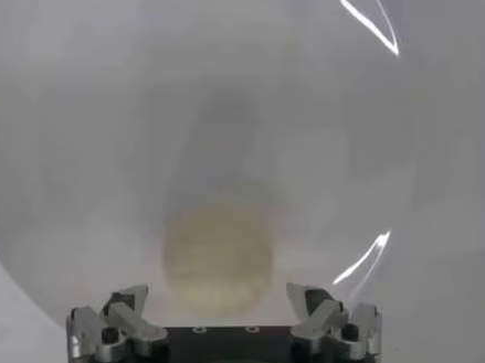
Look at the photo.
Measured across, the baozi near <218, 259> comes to 8cm.
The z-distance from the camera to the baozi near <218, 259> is 27cm.
